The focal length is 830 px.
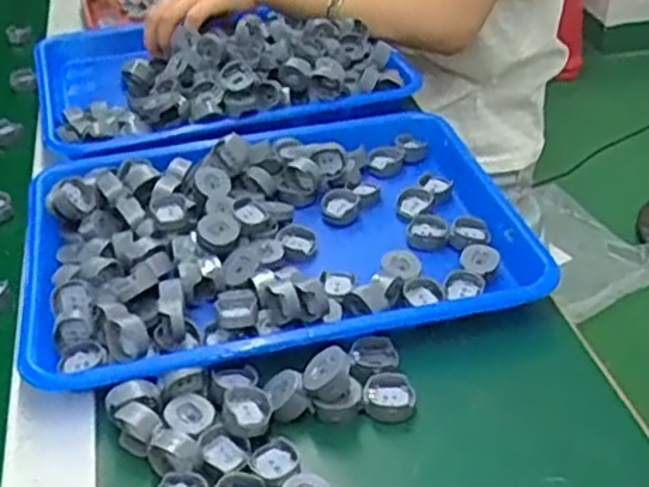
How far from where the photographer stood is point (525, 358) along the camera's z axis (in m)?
0.502

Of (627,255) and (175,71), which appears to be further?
(627,255)

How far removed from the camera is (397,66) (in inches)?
29.25

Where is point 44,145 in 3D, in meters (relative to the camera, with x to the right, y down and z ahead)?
(-0.227, -0.079, 0.676)

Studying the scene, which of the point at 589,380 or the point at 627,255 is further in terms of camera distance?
the point at 627,255

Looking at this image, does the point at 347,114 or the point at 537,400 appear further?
the point at 347,114

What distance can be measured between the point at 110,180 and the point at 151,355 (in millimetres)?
161

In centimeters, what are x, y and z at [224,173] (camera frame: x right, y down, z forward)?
(-7.3, -5.1, 60.7)

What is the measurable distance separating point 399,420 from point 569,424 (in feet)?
0.314

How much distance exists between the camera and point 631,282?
1608mm

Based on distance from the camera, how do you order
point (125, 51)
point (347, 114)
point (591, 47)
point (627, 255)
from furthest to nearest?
point (591, 47), point (627, 255), point (125, 51), point (347, 114)

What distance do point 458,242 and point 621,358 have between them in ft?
3.816

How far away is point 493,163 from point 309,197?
428mm

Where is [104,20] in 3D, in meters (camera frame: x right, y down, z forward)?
(-0.242, -0.246, 0.918)

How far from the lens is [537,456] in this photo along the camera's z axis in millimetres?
442

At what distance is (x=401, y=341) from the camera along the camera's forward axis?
1.655 ft

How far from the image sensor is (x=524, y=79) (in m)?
0.953

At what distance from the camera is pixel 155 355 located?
490 mm

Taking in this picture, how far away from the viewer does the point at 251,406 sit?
1.495ft

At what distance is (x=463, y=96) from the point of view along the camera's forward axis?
93.7cm

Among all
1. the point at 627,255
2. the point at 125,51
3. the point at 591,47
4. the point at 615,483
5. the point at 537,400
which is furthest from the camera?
the point at 591,47

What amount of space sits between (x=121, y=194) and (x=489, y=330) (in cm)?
26.9

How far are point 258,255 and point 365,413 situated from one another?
0.140 m
